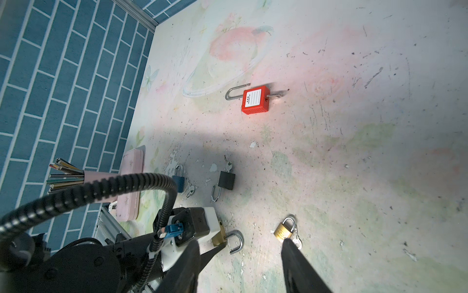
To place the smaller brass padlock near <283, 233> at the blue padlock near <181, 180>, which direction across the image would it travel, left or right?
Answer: Left.
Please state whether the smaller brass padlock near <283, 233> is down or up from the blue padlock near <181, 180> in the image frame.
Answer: Down.
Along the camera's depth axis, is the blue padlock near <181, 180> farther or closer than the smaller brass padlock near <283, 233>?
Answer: Farther.
